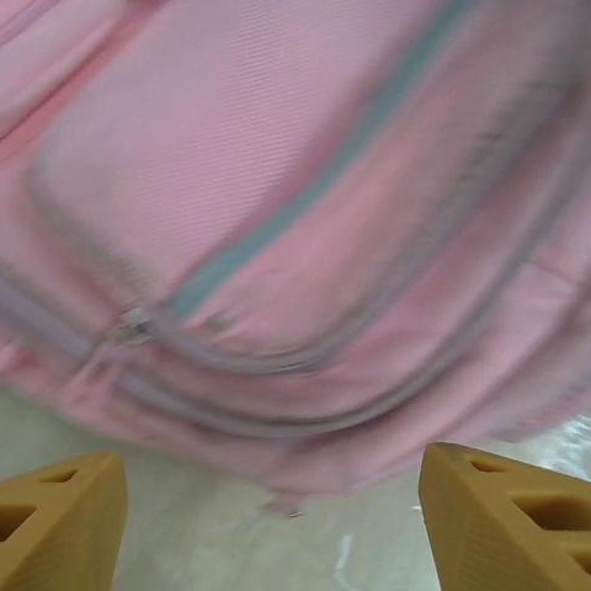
[request] Am I supposed to move up or down in my camera frame to point at the bag seen at (287, 243)?
[reply] up
[request] Does the TCP fall short of the bag seen at (287, 243) after 6.8cm along its heading?
[reply] yep
[request] How far left or right should I steer the arm to line up with the bag seen at (287, 243) (centimeters)?
[reply] 0.6cm to the right
